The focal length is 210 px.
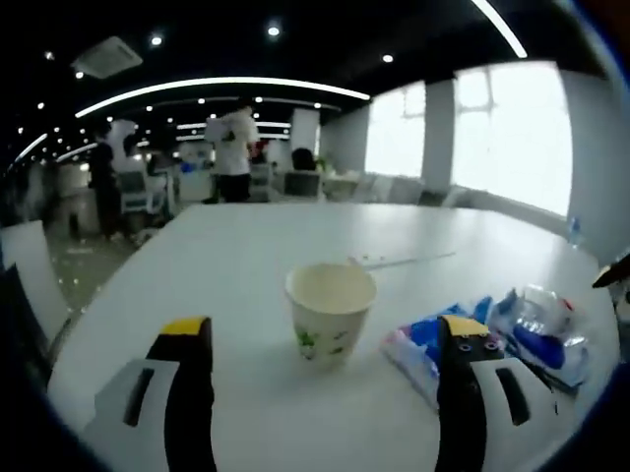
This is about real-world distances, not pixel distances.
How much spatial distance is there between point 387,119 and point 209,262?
4262mm

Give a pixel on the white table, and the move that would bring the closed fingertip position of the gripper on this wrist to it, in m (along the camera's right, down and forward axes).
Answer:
[245, 256], offset (-0.140, -0.004, 0.240)

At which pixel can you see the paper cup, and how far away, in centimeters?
[331, 316], 12.8 centimeters

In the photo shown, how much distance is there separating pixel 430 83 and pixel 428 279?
11.531 ft

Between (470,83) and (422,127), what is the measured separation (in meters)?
1.186

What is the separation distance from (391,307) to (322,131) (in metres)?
6.721

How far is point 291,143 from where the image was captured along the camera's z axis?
5.149 meters

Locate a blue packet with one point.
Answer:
(425, 344)

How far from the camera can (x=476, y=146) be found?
6.414 ft

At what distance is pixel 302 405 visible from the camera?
0.385ft

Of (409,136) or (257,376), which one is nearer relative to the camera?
(257,376)

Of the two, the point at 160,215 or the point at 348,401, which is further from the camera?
the point at 160,215

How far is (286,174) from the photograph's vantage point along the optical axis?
205.5cm

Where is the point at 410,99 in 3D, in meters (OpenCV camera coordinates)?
(1.550, -2.317, 2.933)

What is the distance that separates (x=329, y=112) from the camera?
548.7 cm

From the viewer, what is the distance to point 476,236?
0.610 metres

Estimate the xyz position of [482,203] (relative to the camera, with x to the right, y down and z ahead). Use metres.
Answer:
(1.944, -0.338, 1.990)

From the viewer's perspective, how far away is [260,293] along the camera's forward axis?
0.261m

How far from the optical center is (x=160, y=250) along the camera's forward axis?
33.9cm
